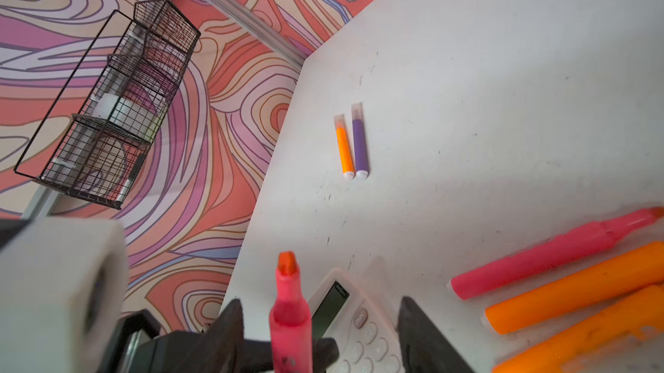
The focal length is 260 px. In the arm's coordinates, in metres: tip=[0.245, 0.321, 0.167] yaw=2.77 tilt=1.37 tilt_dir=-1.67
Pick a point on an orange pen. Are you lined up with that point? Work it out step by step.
Orange pen: at (520, 370)
Going straight down, the gripper lands at: (313, 312)
Error right in the image ~ 0.009 m
Error up in the image ~ -0.007 m
Image right, in the arm's axes = (cos(yaw), sin(yaw)) = (cos(2.77), sin(2.77)) = (-0.932, 0.363)
Image up, in the arm's axes = (-sin(yaw), cos(yaw)) = (-0.363, -0.932)
Move = error right * image right + error up * image up = 0.009 * (-0.932, 0.363) + (-0.007) * (-0.363, -0.932) = (-0.006, 0.010) m
New position = tip + move = (0.245, 0.321) + (-0.006, 0.010) = (0.239, 0.331) m
Length of the move = sqrt((-0.006)**2 + 0.010**2) = 0.012 m
Lined up (within 0.02 m)? 0.012 < 0.02, so yes
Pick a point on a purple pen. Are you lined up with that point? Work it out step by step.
Purple pen: at (357, 121)
Going straight down, the gripper lands at: (313, 312)
Error right in the image ~ -0.069 m, ignoring height (the point only appears right of the landing spot because of the viewpoint)
Error up in the image ~ 0.289 m
Image right, in the arm's axes = (cos(yaw), sin(yaw)) = (cos(2.77), sin(2.77)) = (-0.932, 0.363)
Image up, in the arm's axes = (-sin(yaw), cos(yaw)) = (-0.363, -0.932)
Move = error right * image right + error up * image up = -0.069 * (-0.932, 0.363) + 0.289 * (-0.363, -0.932) = (-0.041, -0.294) m
New position = tip + move = (0.245, 0.321) + (-0.041, -0.294) = (0.204, 0.027) m
Length of the move = sqrt((-0.041)**2 + (-0.294)**2) = 0.297 m
Lined up (within 0.02 m)? 0.297 >= 0.02, so no
